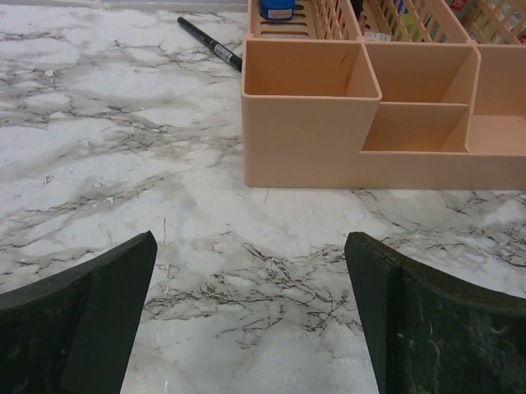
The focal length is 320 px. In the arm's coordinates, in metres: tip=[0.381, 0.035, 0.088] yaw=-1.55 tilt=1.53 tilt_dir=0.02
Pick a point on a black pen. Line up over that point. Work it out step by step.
Black pen: at (231, 57)
Where the gripper would land: (250, 297)
Error right in the image ≈ -0.025 m
Error up in the image ≈ 0.255 m
Image right, in the arm's axes = (cos(yaw), sin(yaw)) = (cos(-1.55), sin(-1.55)) = (0.021, -1.000)
Image up, in the arm's axes = (-sin(yaw), cos(yaw)) = (1.000, 0.021)
Move = error right · image right + error up · image up = -0.025 · (0.021, -1.000) + 0.255 · (1.000, 0.021) = (0.254, 0.030) m
New position = tip + move = (0.381, 0.035) + (0.254, 0.030) = (0.635, 0.065) m
Length of the move = √(0.254² + 0.030²) = 0.256 m
Lined up to begin with (within 0.02 m)? 0.256 ≥ 0.02, so no
